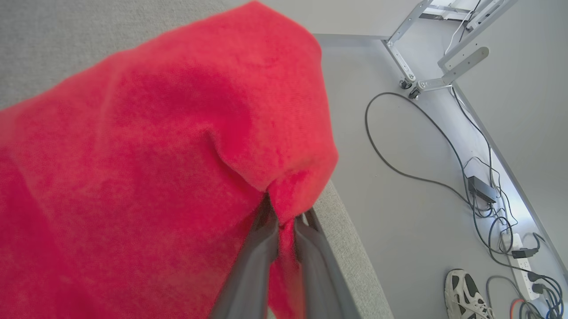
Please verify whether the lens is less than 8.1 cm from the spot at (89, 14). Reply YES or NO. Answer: NO
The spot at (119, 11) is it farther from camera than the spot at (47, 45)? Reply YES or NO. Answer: YES
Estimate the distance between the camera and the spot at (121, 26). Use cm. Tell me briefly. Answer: 18.9 cm from the camera.
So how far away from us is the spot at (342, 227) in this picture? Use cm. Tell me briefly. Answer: 18.4 cm or so.
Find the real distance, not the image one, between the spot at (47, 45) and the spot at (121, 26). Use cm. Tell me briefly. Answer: I get 5.9 cm.
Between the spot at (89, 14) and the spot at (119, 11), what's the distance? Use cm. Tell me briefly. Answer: Looks like 2.5 cm.
